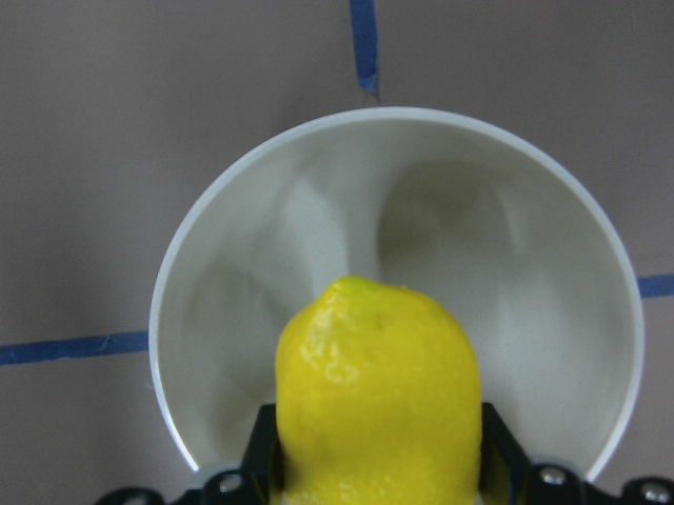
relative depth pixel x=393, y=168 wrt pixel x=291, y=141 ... 2 inches
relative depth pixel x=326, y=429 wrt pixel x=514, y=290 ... -3 inches
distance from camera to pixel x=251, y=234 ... 7 inches
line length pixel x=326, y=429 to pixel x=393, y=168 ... 4 inches
